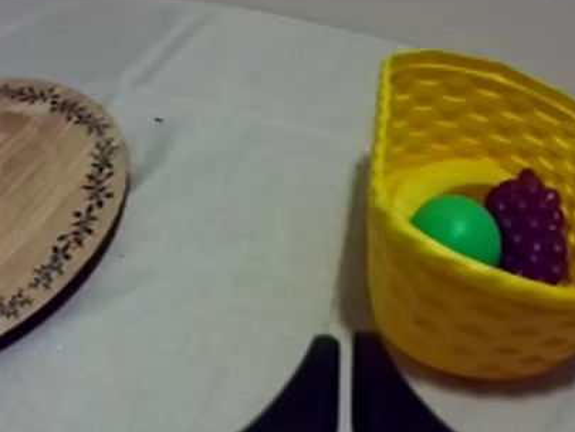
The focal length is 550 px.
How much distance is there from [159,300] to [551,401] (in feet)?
0.82

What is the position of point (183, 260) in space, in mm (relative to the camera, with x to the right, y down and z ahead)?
(-67, 28, 351)

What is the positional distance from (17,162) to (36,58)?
17.1cm

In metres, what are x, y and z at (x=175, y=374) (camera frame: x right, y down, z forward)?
(-0.063, 0.086, 0.292)

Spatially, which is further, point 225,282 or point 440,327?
point 225,282

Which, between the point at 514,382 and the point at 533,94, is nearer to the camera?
the point at 514,382

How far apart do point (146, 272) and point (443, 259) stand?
0.623 feet

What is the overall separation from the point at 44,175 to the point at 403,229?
27.7 centimetres

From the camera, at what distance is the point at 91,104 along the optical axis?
0.44 m

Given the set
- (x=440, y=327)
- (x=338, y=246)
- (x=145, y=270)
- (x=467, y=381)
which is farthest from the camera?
(x=338, y=246)

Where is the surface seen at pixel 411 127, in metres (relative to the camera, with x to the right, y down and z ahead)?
(0.091, -0.066, 0.401)

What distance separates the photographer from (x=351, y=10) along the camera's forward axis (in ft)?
1.99

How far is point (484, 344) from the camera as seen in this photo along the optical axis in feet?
0.88

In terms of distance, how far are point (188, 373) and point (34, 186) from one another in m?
0.19

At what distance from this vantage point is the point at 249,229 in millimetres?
376

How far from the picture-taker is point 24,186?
0.38 metres

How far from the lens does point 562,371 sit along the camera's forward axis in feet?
1.04

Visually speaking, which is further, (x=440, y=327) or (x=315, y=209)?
(x=315, y=209)

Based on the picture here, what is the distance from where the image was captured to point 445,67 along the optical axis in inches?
14.92

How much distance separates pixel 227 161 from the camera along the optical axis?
42.4 cm

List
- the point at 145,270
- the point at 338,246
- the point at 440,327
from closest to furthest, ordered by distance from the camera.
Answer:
the point at 440,327 < the point at 145,270 < the point at 338,246

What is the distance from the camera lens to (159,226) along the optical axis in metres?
0.37

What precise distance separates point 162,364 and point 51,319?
2.97 inches
